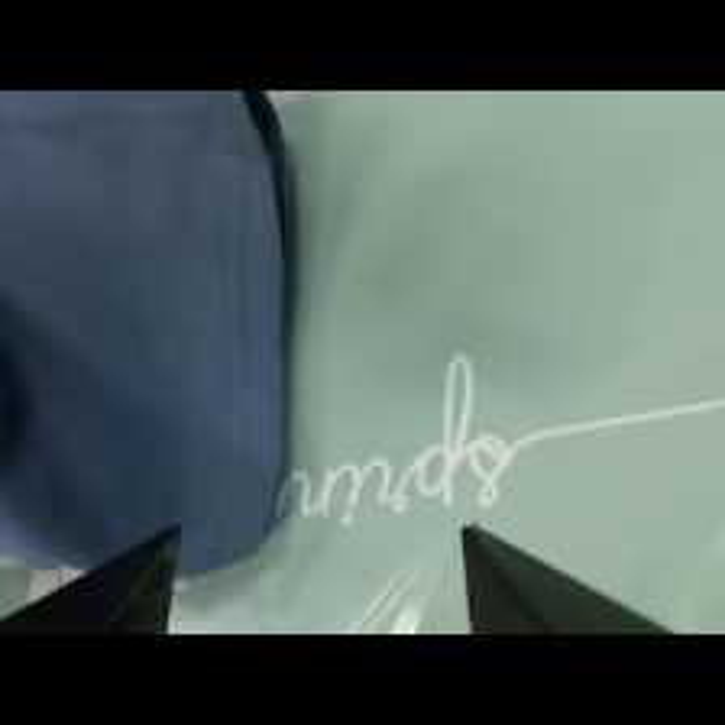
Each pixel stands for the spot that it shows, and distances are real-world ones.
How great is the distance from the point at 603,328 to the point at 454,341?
0.135ft

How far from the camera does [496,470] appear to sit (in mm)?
220

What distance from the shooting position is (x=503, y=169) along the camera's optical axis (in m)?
0.20

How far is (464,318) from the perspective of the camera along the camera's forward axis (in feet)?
0.70

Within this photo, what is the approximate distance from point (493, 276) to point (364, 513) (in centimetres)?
8.9

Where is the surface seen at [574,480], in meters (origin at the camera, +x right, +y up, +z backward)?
(0.073, -0.022, -0.208)

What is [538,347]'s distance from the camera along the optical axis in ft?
0.67

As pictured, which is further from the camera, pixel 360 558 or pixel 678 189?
pixel 360 558

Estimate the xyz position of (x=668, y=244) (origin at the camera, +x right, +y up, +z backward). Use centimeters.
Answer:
(8.7, 3.9, -18.2)

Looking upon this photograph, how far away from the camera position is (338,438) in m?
0.25

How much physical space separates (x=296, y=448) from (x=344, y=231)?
0.08 metres

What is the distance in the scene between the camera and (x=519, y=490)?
0.22m

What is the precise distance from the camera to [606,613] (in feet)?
0.46

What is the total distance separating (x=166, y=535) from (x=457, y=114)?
0.14 meters

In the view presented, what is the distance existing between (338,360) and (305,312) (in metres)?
0.02

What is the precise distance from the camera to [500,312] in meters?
0.21

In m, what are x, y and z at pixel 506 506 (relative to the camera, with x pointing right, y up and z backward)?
(0.057, -0.031, -0.220)

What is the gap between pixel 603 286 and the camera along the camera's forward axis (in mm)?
192

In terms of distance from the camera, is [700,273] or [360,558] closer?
[700,273]

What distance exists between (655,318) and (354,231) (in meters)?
0.09
